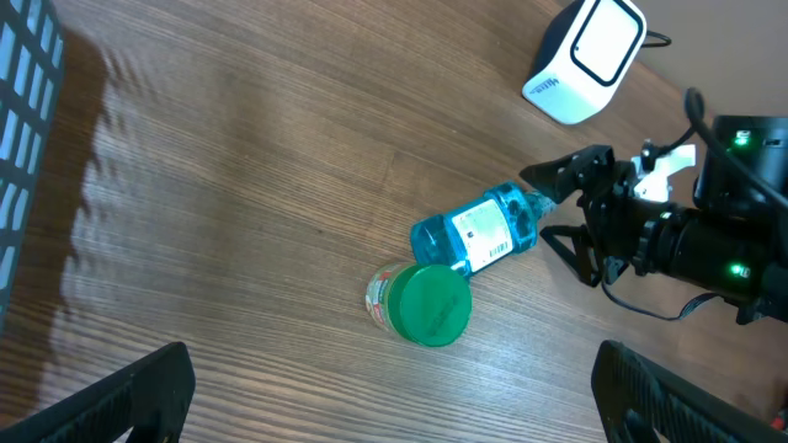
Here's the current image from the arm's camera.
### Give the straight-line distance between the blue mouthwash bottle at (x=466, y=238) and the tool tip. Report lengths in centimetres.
My estimate: 30 cm.

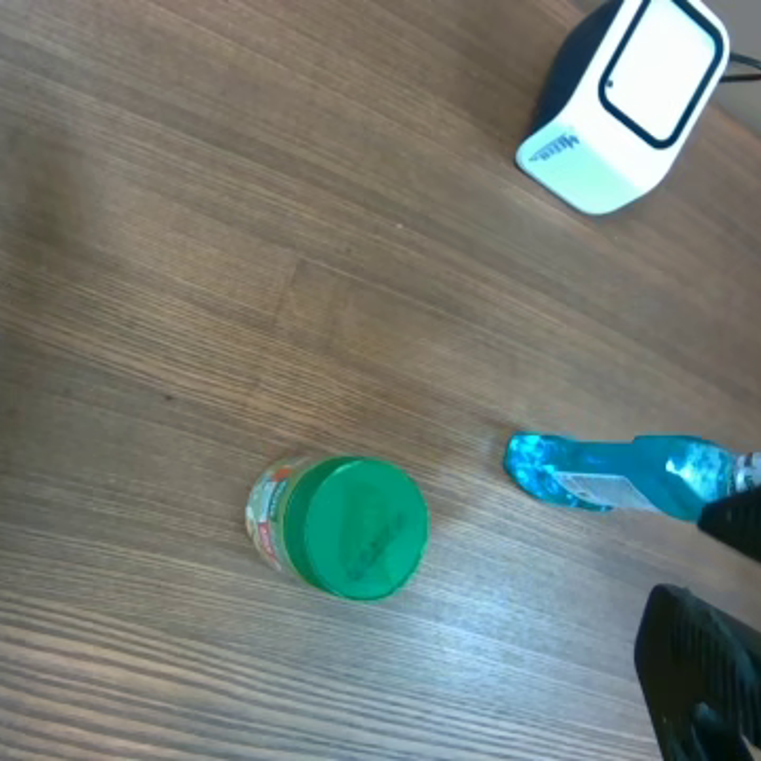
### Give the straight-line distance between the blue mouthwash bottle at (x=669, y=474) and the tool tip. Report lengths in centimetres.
My estimate: 30 cm.

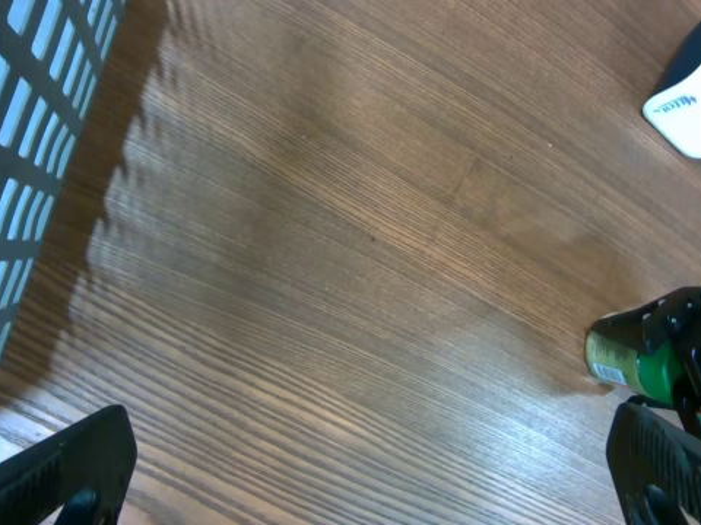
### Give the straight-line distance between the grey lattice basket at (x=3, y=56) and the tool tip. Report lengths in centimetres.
My estimate: 17 cm.

